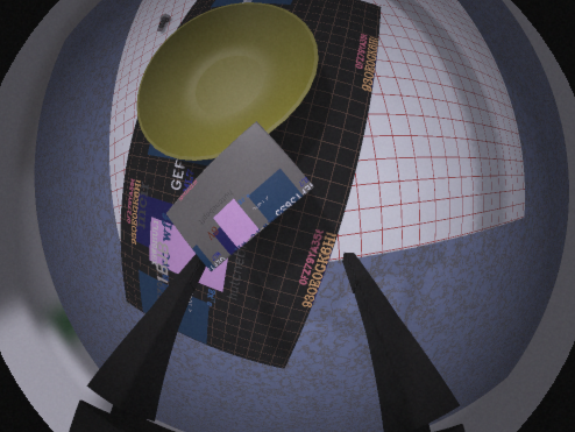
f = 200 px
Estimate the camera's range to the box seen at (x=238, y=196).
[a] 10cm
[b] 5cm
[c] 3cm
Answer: [a] 10cm
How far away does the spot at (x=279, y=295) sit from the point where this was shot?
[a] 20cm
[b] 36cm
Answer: [a] 20cm
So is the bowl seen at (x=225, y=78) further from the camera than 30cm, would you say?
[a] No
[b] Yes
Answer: [a] No
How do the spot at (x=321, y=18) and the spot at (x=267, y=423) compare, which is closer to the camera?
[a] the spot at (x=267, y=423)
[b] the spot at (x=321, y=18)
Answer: [b] the spot at (x=321, y=18)
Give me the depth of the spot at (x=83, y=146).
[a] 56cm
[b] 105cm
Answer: [b] 105cm
